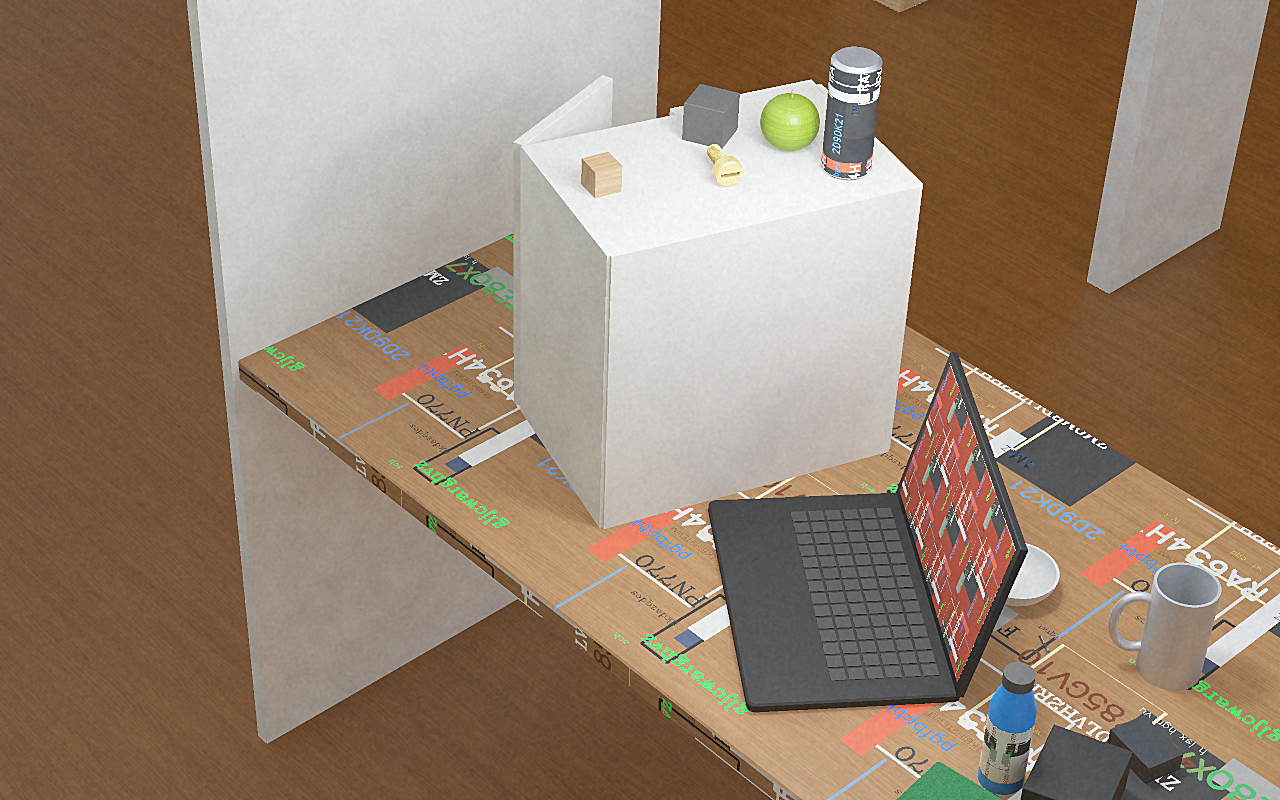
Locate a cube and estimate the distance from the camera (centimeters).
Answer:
[601,175], 237.2 centimeters

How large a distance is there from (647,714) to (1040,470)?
80.2 cm

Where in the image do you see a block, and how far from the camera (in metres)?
[710, 116], 2.452 metres

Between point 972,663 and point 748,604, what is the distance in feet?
0.828

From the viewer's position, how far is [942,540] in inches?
94.64

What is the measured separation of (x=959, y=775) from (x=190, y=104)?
2.711 m

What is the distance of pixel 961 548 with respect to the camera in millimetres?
2349

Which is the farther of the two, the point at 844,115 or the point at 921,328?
the point at 921,328

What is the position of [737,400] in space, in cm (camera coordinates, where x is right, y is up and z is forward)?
(10.5, -0.1, 249.0)

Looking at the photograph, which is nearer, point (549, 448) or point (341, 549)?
point (549, 448)

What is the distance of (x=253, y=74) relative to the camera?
2.546 meters

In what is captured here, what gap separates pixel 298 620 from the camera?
9.986ft

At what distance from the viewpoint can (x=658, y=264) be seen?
233.2 centimetres

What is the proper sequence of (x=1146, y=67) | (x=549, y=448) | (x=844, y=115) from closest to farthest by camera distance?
(x=844, y=115)
(x=549, y=448)
(x=1146, y=67)

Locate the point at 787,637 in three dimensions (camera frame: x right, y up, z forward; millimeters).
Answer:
(151, -244, 2371)

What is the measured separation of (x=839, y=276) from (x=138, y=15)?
2.683 meters

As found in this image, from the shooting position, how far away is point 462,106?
2799mm

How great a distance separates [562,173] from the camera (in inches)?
95.36

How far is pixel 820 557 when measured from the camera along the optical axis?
2.470 meters
